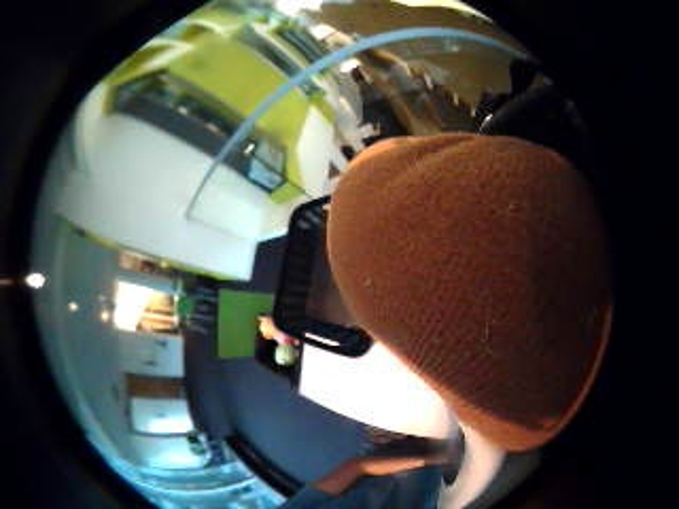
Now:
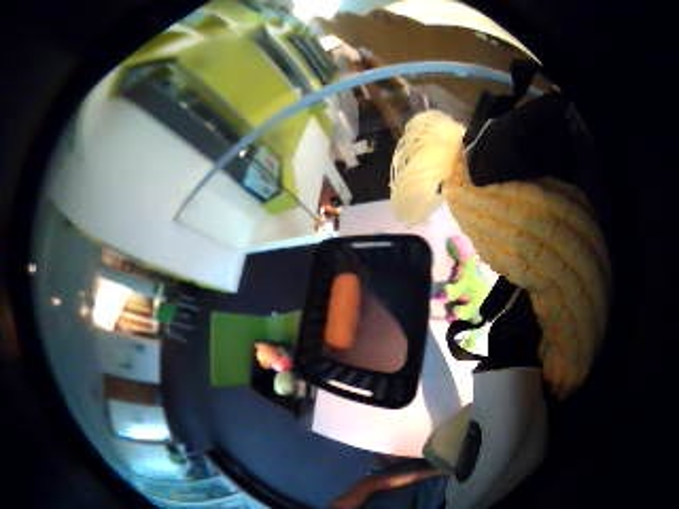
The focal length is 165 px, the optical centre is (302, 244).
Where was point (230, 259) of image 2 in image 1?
[242, 249]
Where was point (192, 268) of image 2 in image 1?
[206, 260]
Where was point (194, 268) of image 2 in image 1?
[208, 260]
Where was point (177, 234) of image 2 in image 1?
[188, 230]
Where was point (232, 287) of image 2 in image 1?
[246, 274]
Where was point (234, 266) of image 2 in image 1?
[247, 254]
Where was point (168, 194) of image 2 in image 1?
[178, 193]
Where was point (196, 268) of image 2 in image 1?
[210, 260]
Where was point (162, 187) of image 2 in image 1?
[172, 188]
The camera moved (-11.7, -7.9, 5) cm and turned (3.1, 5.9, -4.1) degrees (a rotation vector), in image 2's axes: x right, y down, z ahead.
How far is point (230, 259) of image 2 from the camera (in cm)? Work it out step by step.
Match in image 1: (242, 249)
Lens distortion: small
Corrected for the turn = (242, 249) rotated by (-3.1, -5.9, 4.1) degrees = (221, 253)
Disparity in x = 221 - 230 = -9 px, too small to triangulate
Depth by eye ≈ 196.9 cm
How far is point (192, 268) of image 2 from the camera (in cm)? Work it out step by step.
Match in image 1: (206, 260)
Lens distortion: too large to triangulate
Depth by eye ≈ 160.5 cm
